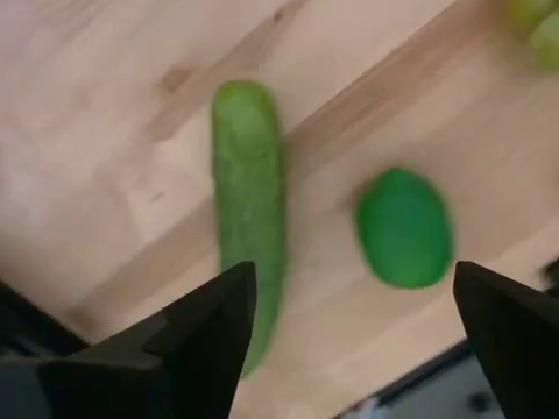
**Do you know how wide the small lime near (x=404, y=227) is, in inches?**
Best guess: 1.8 inches.

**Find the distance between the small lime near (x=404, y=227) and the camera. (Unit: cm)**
It's about 17.2 centimeters away.

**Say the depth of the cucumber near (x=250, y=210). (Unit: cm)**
It's roughly 16.9 centimeters from the lens.

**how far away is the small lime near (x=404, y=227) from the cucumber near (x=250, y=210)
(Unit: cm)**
My estimate is 7.0 centimeters.

